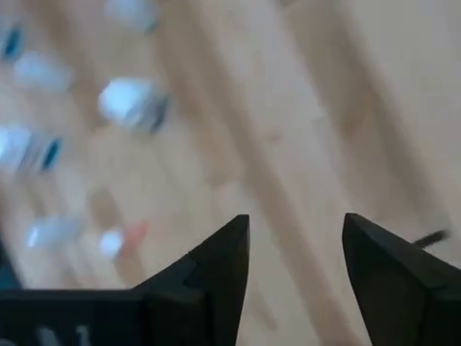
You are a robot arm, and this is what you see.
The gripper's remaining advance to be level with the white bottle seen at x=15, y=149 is 27 cm.
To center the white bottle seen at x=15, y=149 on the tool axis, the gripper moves 32 cm left and 5 cm down.
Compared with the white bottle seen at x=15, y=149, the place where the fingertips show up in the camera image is lower.
